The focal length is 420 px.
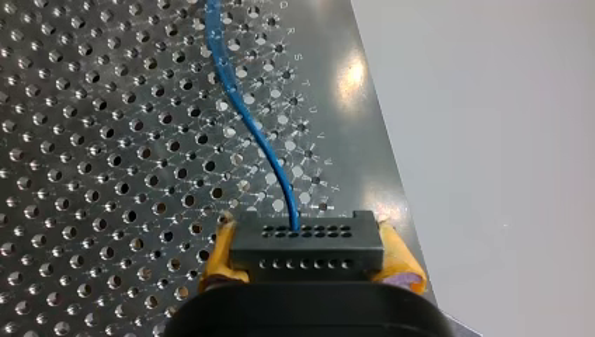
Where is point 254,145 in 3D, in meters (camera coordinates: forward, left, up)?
(0.301, 0.032, 0.025)

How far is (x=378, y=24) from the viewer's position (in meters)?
0.319

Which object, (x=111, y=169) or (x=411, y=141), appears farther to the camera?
(x=411, y=141)

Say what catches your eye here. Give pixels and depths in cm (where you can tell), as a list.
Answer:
- perforated table (84, 141): 29.0 cm
- black connector (305, 270)

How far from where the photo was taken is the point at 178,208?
0.960 ft

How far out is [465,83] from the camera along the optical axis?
0.323 m

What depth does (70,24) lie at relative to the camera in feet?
0.962

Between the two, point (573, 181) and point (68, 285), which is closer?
point (68, 285)

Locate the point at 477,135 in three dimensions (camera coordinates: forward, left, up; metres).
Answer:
(0.323, -0.136, 0.034)

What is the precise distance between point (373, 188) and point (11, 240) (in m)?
0.249

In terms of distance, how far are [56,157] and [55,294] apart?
0.298ft

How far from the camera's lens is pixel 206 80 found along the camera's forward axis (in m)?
0.301

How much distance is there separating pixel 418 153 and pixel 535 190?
0.312 feet

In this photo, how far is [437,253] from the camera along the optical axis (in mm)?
321

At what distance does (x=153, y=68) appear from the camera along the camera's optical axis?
30.2cm

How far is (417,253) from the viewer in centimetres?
30.9

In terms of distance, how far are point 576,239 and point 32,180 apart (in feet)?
1.297
